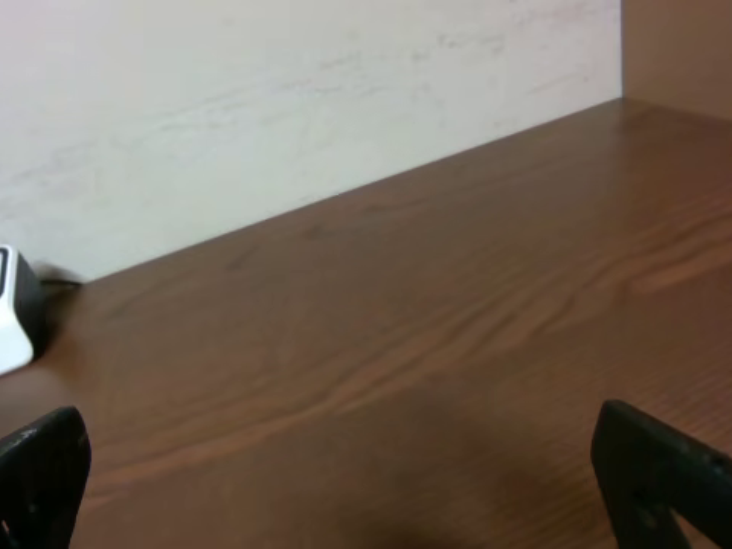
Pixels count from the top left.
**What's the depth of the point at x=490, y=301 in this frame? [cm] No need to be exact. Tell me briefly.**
Seen from the camera, the point at x=490, y=301 lies at a depth of 37 centimeters.

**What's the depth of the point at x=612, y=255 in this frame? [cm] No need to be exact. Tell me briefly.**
Seen from the camera, the point at x=612, y=255 lies at a depth of 39 centimeters.

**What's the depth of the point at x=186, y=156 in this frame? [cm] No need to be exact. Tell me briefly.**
Seen from the camera, the point at x=186, y=156 lies at a depth of 53 centimeters.

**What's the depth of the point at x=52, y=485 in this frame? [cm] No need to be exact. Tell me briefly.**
Seen from the camera, the point at x=52, y=485 lies at a depth of 8 centimeters.

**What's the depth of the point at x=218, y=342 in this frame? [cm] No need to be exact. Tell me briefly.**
Seen from the camera, the point at x=218, y=342 lies at a depth of 41 centimeters.

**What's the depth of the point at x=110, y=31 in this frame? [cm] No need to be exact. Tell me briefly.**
Seen from the camera, the point at x=110, y=31 lies at a depth of 46 centimeters.

